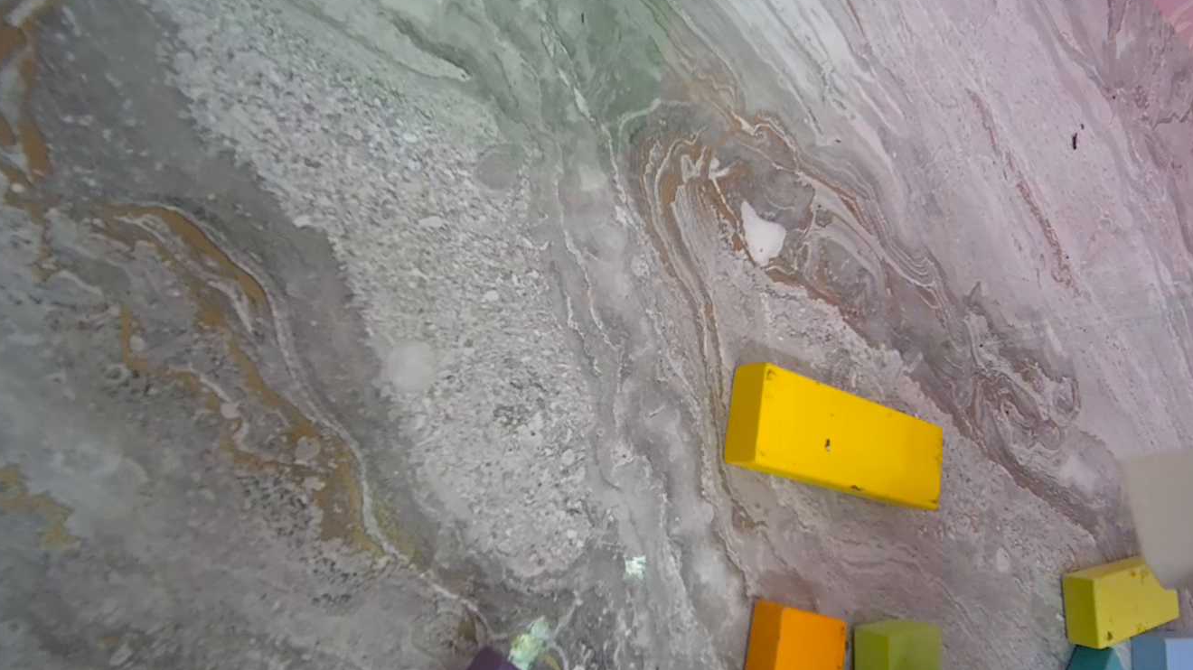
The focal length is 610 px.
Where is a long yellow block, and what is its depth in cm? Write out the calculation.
Location: (1118, 600)
Endpoints: (1111, 563), (1128, 639)
Size in the image = sqrt((1128 - 1111)^2 + (639 - 563)^2) = 78 px
Physical size ≈ 3.5 cm
Distance = focal length * physical size / size in the image = 610 * 3.5 / 78 = 27.4 cm
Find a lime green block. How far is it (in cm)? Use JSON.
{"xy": [895, 645], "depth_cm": 20.2}
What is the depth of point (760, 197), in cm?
21.4
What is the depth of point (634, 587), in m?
0.172
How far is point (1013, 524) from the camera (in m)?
0.273
